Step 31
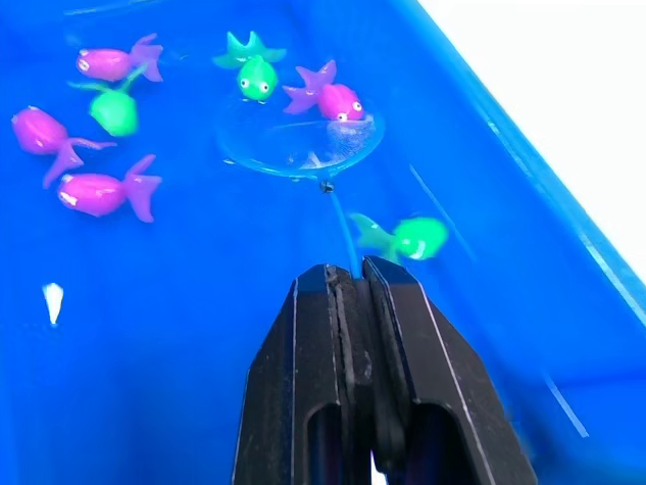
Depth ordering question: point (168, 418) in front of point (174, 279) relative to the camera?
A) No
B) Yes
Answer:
B
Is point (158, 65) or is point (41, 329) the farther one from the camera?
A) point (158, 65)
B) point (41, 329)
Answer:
A
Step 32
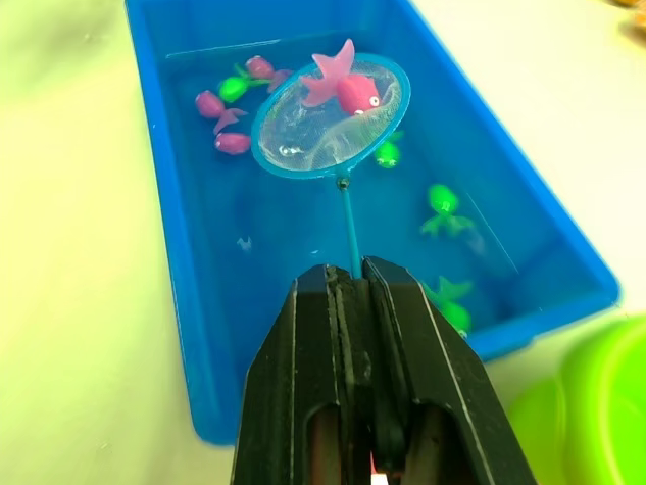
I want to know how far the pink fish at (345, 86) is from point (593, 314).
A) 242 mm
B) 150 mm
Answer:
B
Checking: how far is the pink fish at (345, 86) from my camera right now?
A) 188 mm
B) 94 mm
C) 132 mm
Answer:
A
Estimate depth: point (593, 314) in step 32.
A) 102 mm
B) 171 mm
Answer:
B
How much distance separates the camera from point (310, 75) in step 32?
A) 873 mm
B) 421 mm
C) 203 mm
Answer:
C
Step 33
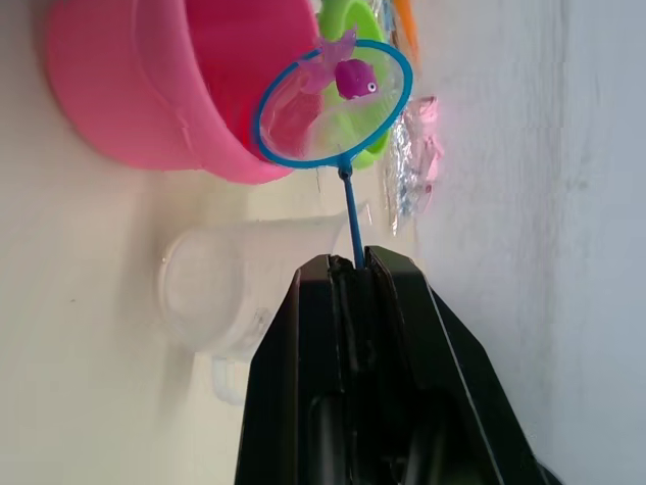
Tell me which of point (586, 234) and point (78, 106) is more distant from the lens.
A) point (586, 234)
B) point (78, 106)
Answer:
A
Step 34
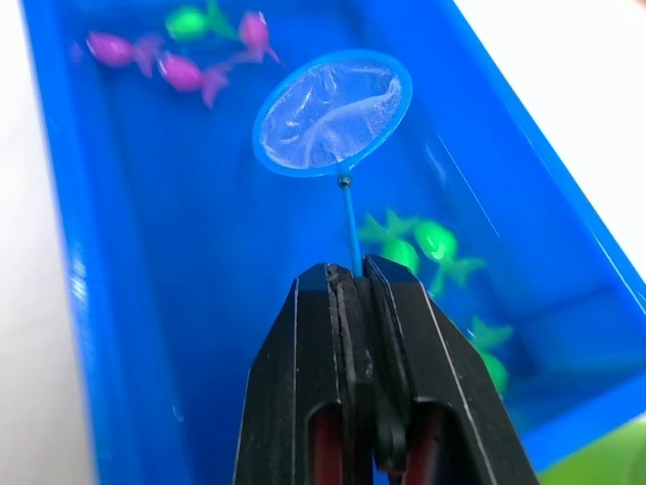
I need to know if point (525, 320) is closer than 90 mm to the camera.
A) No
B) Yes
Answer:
A
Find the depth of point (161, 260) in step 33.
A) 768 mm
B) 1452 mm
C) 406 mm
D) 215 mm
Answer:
D
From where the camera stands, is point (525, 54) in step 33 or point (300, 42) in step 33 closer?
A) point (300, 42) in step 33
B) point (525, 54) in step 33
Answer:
A
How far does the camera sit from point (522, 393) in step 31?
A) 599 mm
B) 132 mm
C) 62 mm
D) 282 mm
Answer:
B
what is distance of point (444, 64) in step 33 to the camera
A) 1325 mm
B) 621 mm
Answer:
B
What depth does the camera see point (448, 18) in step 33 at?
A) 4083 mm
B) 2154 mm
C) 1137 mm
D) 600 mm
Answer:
D
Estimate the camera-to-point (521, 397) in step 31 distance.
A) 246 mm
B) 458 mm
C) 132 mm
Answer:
C
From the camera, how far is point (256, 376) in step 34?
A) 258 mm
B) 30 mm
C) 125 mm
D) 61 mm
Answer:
D
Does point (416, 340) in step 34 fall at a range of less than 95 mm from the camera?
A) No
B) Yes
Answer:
B
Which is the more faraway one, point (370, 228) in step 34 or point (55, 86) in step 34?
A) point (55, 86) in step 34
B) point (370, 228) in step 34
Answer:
B
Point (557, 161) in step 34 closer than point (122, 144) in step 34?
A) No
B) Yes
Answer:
B
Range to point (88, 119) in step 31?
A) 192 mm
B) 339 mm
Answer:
A
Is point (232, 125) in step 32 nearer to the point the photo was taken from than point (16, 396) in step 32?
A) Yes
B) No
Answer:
B
